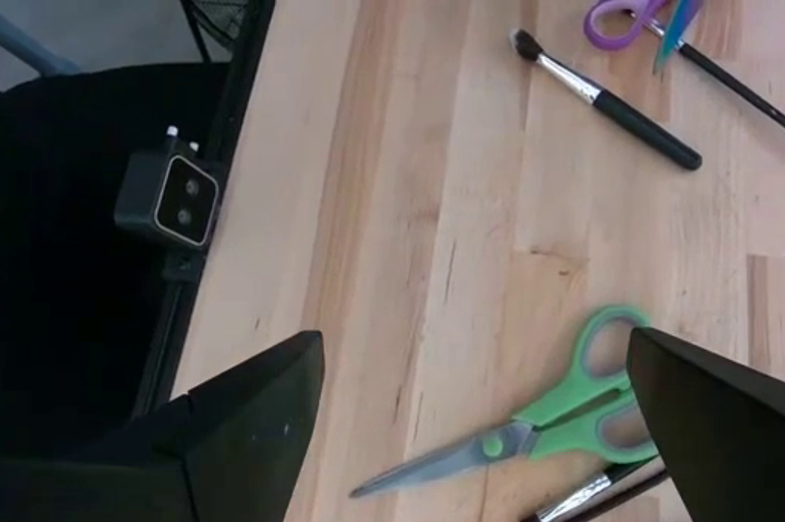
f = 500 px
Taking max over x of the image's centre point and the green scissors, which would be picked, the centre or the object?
The object
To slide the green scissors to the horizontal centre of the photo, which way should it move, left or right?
Left
